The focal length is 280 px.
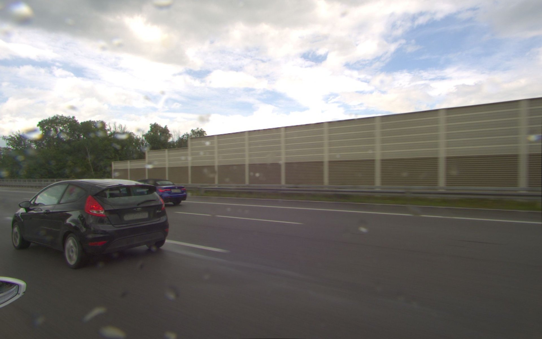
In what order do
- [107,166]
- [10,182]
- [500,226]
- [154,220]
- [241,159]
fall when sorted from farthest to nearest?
[107,166] → [10,182] → [241,159] → [500,226] → [154,220]

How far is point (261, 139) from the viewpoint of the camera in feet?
84.8

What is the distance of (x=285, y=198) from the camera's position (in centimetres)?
2003

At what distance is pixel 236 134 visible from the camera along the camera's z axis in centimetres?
2746

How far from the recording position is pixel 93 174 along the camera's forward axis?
2498 inches

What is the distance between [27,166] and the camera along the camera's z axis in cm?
5958

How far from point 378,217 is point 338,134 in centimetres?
1290

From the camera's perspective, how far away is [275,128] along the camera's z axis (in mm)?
24983

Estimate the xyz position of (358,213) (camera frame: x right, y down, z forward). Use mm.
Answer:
(3505, 1510, 11170)

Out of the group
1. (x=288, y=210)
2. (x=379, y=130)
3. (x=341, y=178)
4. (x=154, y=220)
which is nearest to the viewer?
(x=154, y=220)

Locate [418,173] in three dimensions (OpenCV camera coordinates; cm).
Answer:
(999, -6, 1880)

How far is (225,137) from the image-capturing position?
28.2 meters

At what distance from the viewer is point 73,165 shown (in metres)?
62.7

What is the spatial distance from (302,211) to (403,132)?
38.6ft

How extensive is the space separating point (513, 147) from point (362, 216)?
12646 mm

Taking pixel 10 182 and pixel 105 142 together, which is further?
pixel 105 142

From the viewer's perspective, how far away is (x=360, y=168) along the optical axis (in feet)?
68.5

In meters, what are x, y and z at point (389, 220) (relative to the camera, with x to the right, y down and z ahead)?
(3.95, 1.49, 9.28)

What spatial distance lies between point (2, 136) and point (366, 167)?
8901cm

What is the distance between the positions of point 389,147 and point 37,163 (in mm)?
71735

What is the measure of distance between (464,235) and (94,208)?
8.16 meters

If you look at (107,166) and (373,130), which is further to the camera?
(107,166)

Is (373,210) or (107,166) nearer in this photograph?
(373,210)
